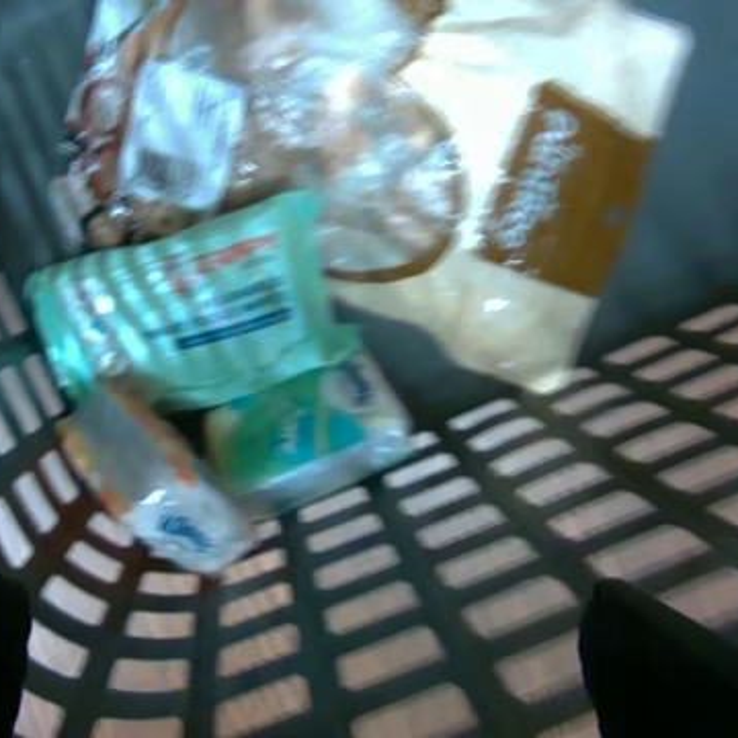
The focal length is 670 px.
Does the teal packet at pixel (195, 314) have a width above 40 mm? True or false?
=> true
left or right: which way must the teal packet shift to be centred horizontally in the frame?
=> right
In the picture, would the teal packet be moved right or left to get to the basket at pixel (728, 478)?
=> right
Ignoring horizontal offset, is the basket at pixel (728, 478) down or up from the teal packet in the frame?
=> down
